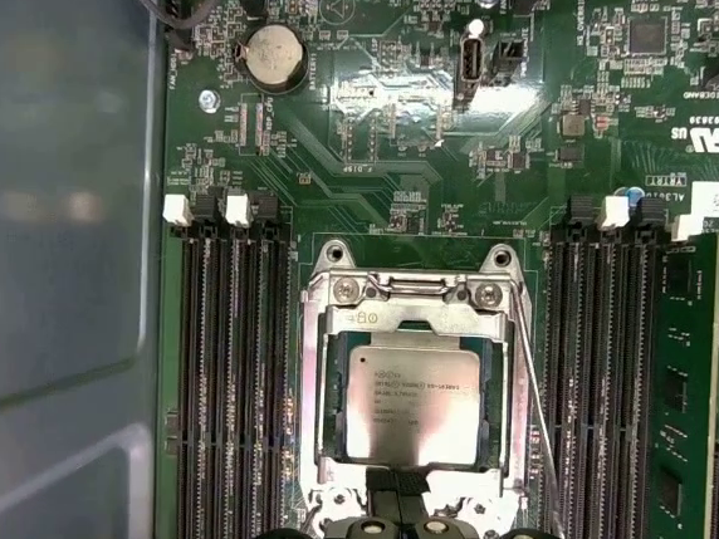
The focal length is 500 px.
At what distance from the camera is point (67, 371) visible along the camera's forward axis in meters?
0.132

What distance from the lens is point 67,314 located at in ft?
0.435

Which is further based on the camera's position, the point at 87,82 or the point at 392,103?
the point at 392,103

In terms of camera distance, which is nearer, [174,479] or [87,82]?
[87,82]

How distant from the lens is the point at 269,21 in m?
0.174

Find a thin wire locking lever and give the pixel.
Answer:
[539, 408]

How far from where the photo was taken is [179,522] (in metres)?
0.173

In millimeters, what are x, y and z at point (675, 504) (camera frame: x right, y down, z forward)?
(91, 68, 141)

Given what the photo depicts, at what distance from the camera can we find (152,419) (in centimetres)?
17.5

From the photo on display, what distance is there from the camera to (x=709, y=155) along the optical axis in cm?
16.0

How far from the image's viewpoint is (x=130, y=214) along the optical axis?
16.2 centimetres

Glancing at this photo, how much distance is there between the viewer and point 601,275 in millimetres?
159

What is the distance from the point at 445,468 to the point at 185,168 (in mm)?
135

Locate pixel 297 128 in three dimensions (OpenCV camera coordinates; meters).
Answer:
(-0.022, -0.049, 0.173)

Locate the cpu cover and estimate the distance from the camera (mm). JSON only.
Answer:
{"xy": [409, 308], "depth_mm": 161}

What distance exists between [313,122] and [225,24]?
4.8 centimetres

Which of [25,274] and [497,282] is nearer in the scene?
[25,274]

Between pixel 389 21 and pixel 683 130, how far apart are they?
0.103 metres

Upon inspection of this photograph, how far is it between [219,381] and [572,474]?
0.402 ft
